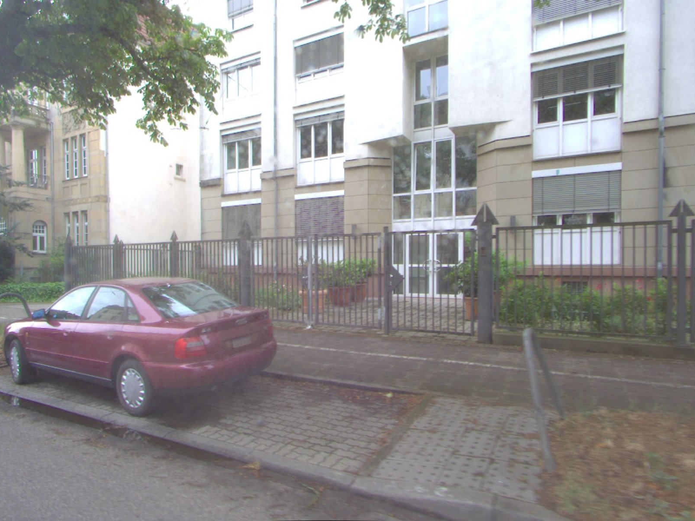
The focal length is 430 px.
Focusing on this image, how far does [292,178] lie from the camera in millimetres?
16470

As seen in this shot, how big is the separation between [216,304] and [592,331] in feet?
23.4

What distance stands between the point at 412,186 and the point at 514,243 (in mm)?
3903

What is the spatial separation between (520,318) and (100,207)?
21869 mm

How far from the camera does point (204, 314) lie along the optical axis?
465 cm

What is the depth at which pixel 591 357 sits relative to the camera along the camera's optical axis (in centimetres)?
658

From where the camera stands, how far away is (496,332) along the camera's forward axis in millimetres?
8444

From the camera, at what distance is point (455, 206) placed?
46.7ft

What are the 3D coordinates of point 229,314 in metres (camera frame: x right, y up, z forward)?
(-1.34, -0.59, 4.72)

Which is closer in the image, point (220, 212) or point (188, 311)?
point (188, 311)

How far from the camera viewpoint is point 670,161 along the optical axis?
445 inches

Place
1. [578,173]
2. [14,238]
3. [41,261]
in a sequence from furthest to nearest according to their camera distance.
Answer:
[41,261] > [14,238] > [578,173]

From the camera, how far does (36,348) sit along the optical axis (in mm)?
5384

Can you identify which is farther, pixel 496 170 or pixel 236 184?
pixel 236 184

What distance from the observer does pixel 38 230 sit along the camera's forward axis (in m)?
27.0

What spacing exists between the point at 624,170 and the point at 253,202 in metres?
12.5

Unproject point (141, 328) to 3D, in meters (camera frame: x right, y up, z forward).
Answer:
(-2.23, -0.71, 4.48)

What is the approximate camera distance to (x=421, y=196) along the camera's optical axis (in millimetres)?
15366

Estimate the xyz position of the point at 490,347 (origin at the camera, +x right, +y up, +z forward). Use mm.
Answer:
(2379, -1401, 7239)

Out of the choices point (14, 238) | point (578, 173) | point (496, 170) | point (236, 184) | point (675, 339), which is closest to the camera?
point (675, 339)

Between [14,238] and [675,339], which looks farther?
[14,238]

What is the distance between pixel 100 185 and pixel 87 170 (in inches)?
186

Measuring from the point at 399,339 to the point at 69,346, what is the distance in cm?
537
